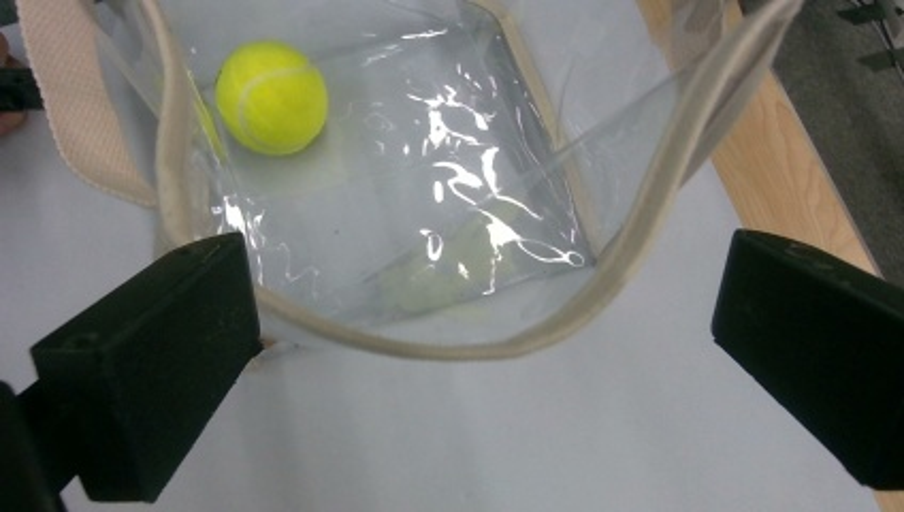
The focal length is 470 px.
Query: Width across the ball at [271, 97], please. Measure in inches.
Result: 2.6 inches or so.
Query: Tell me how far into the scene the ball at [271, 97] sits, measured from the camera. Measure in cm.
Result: That's 27.2 centimetres.
